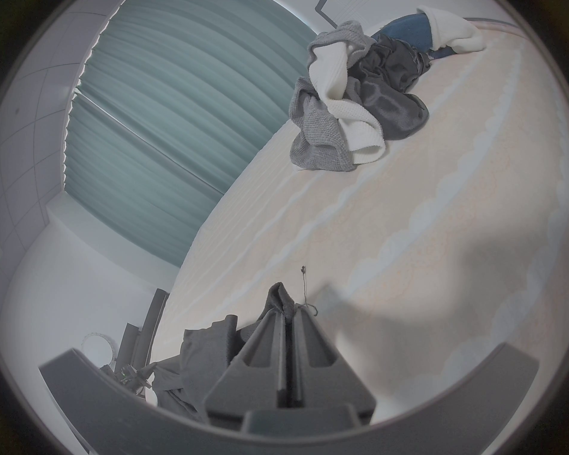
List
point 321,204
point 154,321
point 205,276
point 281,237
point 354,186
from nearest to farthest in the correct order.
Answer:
point 354,186, point 321,204, point 281,237, point 205,276, point 154,321

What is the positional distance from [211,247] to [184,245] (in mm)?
1889

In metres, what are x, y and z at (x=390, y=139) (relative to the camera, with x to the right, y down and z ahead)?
(0.116, -0.097, 0.135)

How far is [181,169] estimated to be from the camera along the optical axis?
1.35 meters

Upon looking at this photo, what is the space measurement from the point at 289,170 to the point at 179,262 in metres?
2.65

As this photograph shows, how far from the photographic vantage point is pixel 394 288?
78 millimetres

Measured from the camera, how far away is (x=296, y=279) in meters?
0.14

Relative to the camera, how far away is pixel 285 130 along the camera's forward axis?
708 mm

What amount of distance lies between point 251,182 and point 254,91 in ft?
3.51

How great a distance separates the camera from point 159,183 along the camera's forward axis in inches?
55.29

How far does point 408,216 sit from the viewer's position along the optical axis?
92mm

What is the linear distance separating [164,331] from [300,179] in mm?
907

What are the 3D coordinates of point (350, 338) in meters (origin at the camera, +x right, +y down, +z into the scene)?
(0.042, 0.069, 0.081)

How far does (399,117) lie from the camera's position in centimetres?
11.5

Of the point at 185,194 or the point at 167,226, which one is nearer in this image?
the point at 185,194

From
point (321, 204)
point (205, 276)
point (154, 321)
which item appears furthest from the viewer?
point (154, 321)

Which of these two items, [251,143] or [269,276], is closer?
[269,276]

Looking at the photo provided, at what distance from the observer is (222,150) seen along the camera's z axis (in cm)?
129.9

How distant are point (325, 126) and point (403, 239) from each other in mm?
151

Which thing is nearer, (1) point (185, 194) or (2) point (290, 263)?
(2) point (290, 263)

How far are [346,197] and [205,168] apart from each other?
1593 mm

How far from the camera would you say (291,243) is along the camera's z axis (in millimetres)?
179

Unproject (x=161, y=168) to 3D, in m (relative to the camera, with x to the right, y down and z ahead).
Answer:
(-1.300, -0.619, 1.307)
